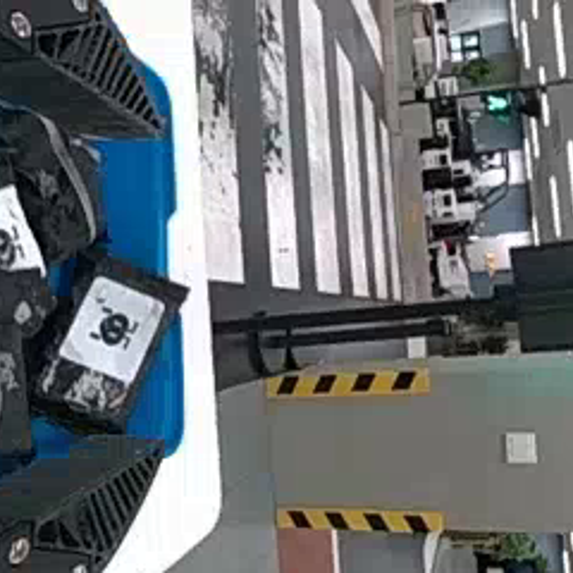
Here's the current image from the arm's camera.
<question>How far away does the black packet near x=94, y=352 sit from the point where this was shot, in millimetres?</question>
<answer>Its depth is about 382 mm.</answer>
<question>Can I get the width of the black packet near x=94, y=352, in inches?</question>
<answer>Approximately 2.9 in.</answer>
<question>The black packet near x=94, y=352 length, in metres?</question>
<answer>Roughly 0.125 m at its longest.</answer>
